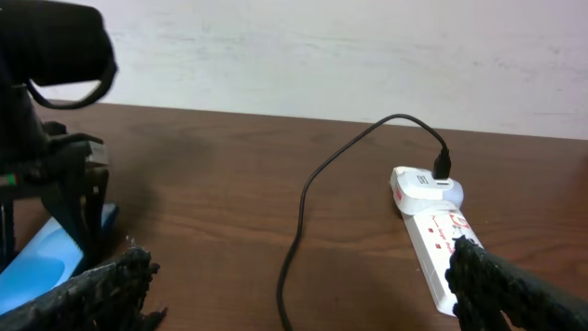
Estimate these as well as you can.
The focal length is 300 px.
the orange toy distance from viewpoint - Not visible.
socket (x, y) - (434,230)
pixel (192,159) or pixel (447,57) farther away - Pixel (447,57).
